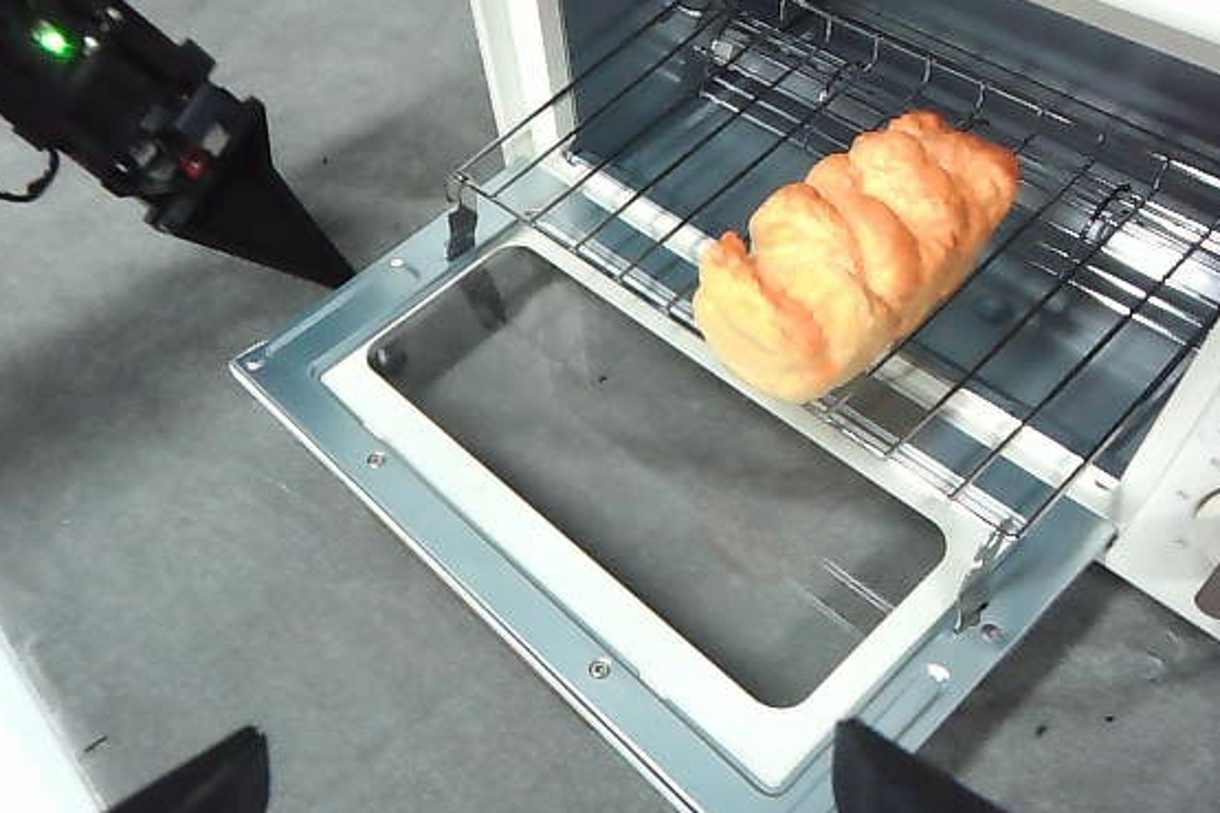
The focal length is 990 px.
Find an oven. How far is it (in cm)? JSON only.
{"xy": [735, 570], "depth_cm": 37.3}
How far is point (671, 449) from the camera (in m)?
0.41
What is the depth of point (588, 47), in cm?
39.9
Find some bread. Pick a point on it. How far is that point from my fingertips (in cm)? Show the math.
Where the fingertips would meet: pixel (557, 755), depth ≈ 12.3 cm
Bread: pixel (862, 247), depth ≈ 29.6 cm
Ahead = object depth - fingertip depth = 29.6 - 12.3 = 17.3 cm
Right of the fingertips ≈ 9.2 cm
Down from the fingertips ≈ -11.0 cm
Total distance = √(ahead² + right² + down²) = √(17.3² + 9.2² + (-11.0)²) = 22.5 cm
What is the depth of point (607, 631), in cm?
33.1
